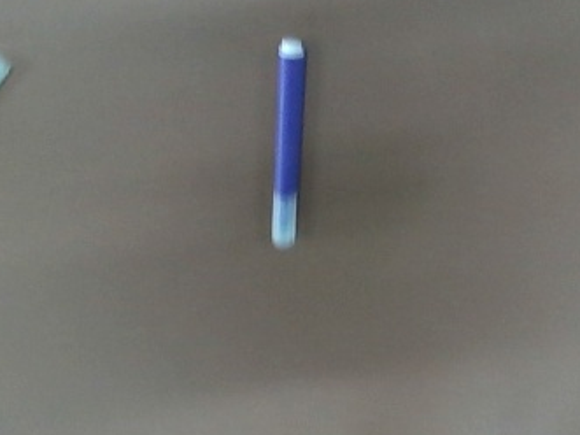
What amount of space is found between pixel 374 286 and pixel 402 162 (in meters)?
0.10

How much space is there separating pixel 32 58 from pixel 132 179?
9.2 cm

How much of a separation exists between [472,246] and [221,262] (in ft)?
0.56

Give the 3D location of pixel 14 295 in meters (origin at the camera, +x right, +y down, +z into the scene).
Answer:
(-0.192, 0.055, 0.490)

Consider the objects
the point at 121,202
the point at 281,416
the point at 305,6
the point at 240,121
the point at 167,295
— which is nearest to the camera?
the point at 305,6

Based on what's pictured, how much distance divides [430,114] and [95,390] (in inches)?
12.81

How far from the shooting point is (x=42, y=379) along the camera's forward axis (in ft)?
1.72

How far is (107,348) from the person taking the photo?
508 mm

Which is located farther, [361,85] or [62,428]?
[62,428]

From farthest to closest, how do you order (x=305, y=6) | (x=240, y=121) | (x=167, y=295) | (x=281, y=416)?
(x=281, y=416)
(x=167, y=295)
(x=240, y=121)
(x=305, y=6)

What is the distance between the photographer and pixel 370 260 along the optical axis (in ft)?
1.52

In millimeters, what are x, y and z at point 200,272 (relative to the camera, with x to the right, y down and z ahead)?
(-61, 38, 474)

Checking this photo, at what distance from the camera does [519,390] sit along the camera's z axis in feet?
1.67

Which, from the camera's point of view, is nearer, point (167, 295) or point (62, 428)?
point (167, 295)

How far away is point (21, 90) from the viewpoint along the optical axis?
0.42 meters

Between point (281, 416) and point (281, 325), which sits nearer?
point (281, 325)

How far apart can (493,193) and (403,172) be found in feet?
0.20

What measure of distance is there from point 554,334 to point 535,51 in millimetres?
211

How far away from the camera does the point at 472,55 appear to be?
1.292 ft

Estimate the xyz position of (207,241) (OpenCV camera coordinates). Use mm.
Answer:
(-55, 16, 463)

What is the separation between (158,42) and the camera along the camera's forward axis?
1.320ft

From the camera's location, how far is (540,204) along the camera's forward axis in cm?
43.5

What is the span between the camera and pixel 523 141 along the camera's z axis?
416 millimetres
